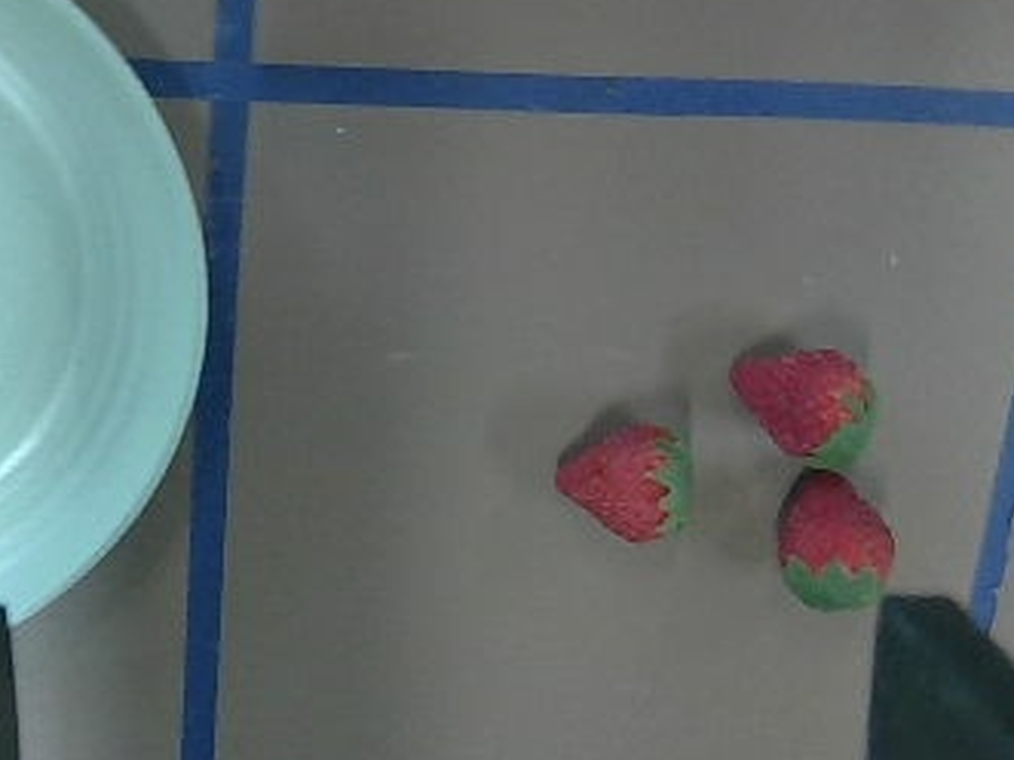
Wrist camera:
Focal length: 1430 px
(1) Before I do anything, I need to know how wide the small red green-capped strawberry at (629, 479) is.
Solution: In reality, the small red green-capped strawberry at (629, 479) is 31 millimetres wide.
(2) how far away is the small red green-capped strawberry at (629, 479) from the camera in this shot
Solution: Looking through the camera, the small red green-capped strawberry at (629, 479) is about 384 millimetres away.
